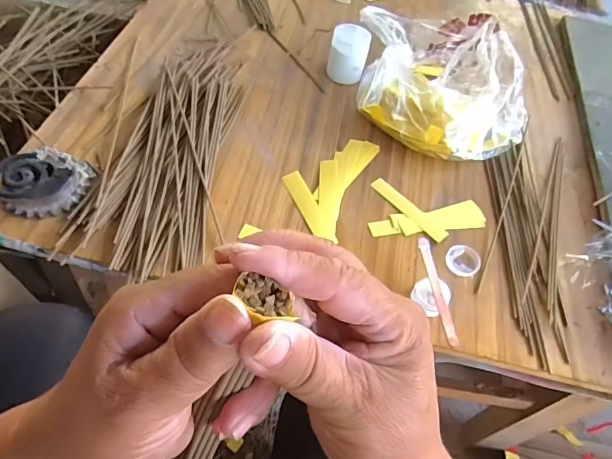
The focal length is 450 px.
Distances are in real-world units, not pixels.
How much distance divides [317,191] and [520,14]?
0.621 m

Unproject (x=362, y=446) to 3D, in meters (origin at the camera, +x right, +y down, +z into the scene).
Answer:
(0.021, 0.081, 0.166)

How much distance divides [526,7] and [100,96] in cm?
79.8

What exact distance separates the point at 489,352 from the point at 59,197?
476 millimetres

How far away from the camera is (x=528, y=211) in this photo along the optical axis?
56.0 centimetres

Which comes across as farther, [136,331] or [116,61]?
[116,61]

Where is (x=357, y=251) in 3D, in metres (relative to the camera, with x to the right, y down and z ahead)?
(0.058, 0.024, 0.500)

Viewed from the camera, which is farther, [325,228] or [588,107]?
[588,107]

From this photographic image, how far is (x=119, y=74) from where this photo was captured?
61.4 centimetres

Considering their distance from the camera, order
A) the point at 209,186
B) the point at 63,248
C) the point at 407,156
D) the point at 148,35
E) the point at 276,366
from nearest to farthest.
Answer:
the point at 276,366 → the point at 63,248 → the point at 209,186 → the point at 407,156 → the point at 148,35

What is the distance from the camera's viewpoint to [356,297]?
0.539ft

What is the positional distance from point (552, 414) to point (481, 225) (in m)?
0.279

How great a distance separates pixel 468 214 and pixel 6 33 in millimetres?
782

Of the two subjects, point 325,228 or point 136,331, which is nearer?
point 136,331

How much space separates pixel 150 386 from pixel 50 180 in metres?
0.406

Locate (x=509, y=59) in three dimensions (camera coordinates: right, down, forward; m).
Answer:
(0.278, -0.233, 0.609)

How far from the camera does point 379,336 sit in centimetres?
17.1

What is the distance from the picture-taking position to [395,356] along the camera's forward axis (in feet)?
0.565

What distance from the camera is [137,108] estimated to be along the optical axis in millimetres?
577

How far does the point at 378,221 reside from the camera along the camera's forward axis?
1.739 ft

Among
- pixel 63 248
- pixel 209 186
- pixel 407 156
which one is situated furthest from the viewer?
pixel 407 156

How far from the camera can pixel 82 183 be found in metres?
0.498

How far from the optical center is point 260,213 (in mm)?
515
